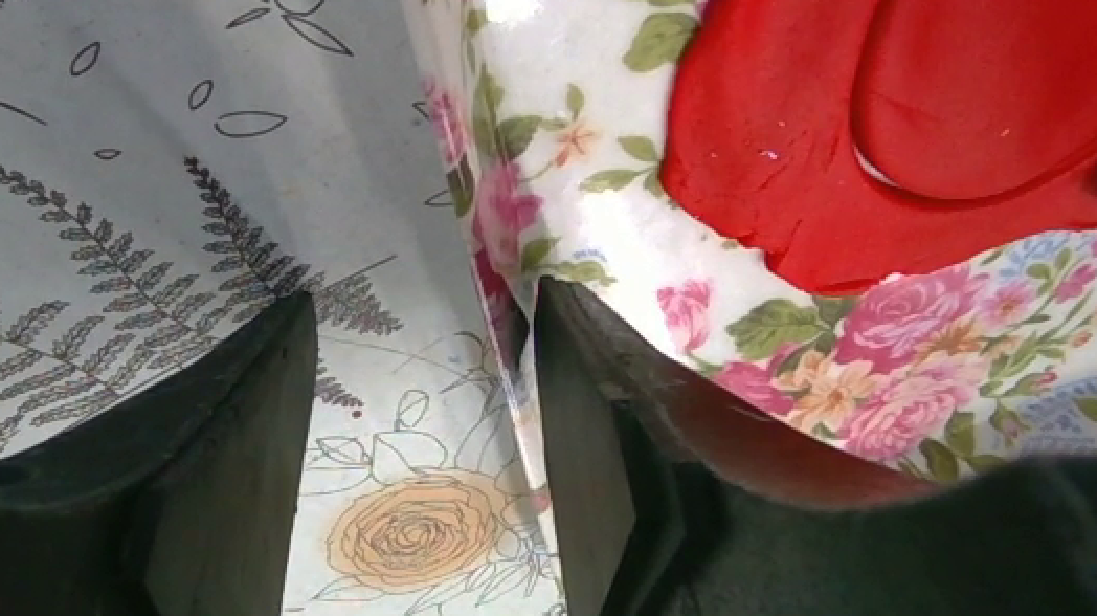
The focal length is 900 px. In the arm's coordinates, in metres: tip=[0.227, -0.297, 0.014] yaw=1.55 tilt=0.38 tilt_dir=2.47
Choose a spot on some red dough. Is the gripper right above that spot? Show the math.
Red dough: pixel (1028, 1)
Going straight down, the gripper lands at: (419, 285)
Error right in the image: about 0.093 m
Error up in the image: about 0.047 m
Image right, in the arm's axes = (cos(yaw), sin(yaw)) = (cos(1.55), sin(1.55)) = (0.021, 1.000)
Image up, in the arm's axes = (-sin(yaw), cos(yaw)) = (-1.000, 0.021)
Move = error right * image right + error up * image up = 0.093 * (0.021, 1.000) + 0.047 * (-1.000, 0.021) = (-0.045, 0.094) m
Target = tip + move = (0.227, -0.297) + (-0.045, 0.094) = (0.182, -0.203) m
Length of the move = sqrt((-0.045)^2 + 0.094^2) = 0.104 m
Lined up (within 0.02 m)? 0.104 >= 0.02, so no
